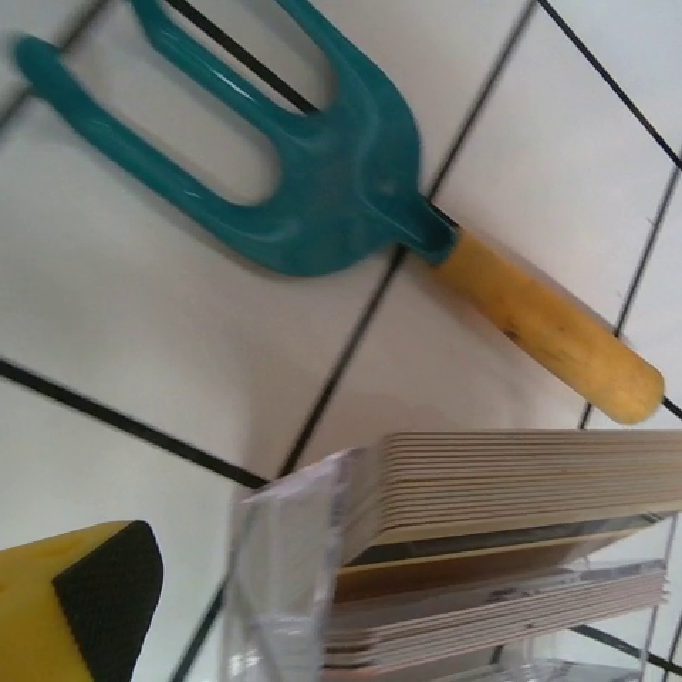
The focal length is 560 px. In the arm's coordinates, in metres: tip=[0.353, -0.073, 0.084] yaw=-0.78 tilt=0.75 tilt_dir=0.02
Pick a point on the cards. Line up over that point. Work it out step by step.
Cards: at (539, 476)
Where the gripper would land: (424, 546)
Offset right in the image ≈ 0.024 m
Offset up in the image ≈ 0.010 m
Image right, in the arm's axes = (cos(yaw), sin(yaw)) = (cos(-0.78), sin(-0.78)) = (0.711, -0.703)
Image up, in the arm's axes = (-sin(yaw), cos(yaw)) = (0.703, 0.711)
Move = offset right · image right + offset up · image up = 0.024 · (0.711, -0.703) + 0.010 · (0.703, 0.711) = (0.024, -0.010) m
New position = tip + move = (0.353, -0.073) + (0.024, -0.010) = (0.377, -0.083) m
Distance to move = √(0.024² + (-0.010)²) = 0.026 m
Already lined up (within 0.02 m)? 0.026 ≥ 0.02, so no
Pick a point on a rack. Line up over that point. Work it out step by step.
Rack: at (276, 570)
Where the gripper would land: (424, 546)
Offset right in the image ≈ -0.011 m
Offset up in the image ≈ -0.014 m
Image right, in the arm's axes = (cos(yaw), sin(yaw)) = (cos(-0.78), sin(-0.78)) = (0.711, -0.703)
Image up, in the arm's axes = (-sin(yaw), cos(yaw)) = (0.703, 0.711)
Move = offset right · image right + offset up · image up = -0.011 · (0.711, -0.703) + (-0.014) · (0.703, 0.711) = (-0.018, -0.002) m
New position = tip + move = (0.353, -0.073) + (-0.018, -0.002) = (0.335, -0.075) m
Distance to move = √((-0.018)² + (-0.002)²) = 0.018 m
Already lined up (within 0.02 m)? 0.018 < 0.02, so yes
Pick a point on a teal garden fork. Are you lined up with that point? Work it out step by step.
Teal garden fork: at (313, 186)
Where the gripper would land: (424, 546)
Offset right in the image ≈ 0.005 m, after correcting for the viewing angle (in raw pixels, the point is left of the landing spot)
Offset up in the image ≈ 0.081 m
Image right, in the arm's axes = (cos(yaw), sin(yaw)) = (cos(-0.78), sin(-0.78)) = (0.711, -0.703)
Image up, in the arm's axes = (-sin(yaw), cos(yaw)) = (0.703, 0.711)
Move = offset right · image right + offset up · image up = 0.005 · (0.711, -0.703) + 0.081 · (0.703, 0.711) = (0.060, 0.054) m
New position = tip + move = (0.353, -0.073) + (0.060, 0.054) = (0.413, -0.019) m
Distance to move = √(0.060² + 0.054²) = 0.081 m
Lined up (within 0.02 m)? 0.081 ≥ 0.02, so no
